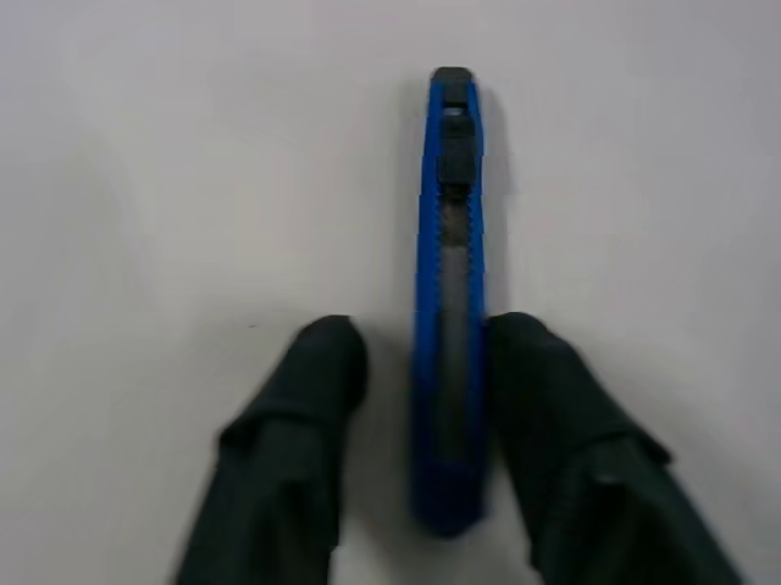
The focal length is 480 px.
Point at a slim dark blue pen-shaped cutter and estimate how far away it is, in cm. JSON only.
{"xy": [435, 407], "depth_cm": 9.6}
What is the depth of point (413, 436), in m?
0.10
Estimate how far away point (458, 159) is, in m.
0.13
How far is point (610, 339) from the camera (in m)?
0.10
